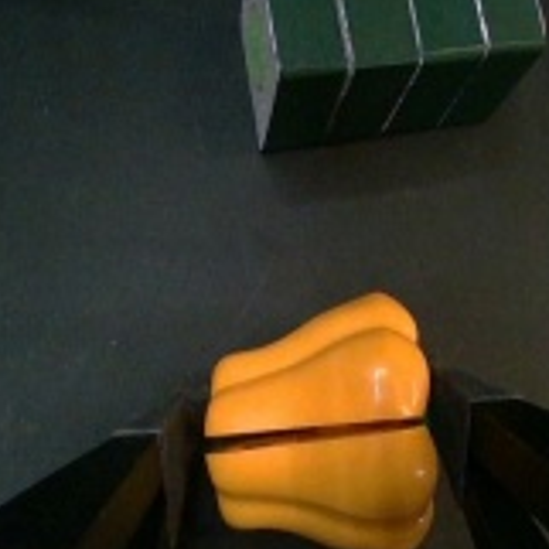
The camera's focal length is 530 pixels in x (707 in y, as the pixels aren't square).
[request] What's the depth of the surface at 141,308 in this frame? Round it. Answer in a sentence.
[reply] That's 16 centimetres.
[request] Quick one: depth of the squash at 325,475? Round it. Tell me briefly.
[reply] About 13 centimetres.
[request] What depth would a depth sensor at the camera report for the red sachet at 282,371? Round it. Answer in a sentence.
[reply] I can't tell, because I don't see any red sachet.
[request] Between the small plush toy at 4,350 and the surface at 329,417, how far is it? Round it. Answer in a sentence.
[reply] There isn't a small plush toy in this view.
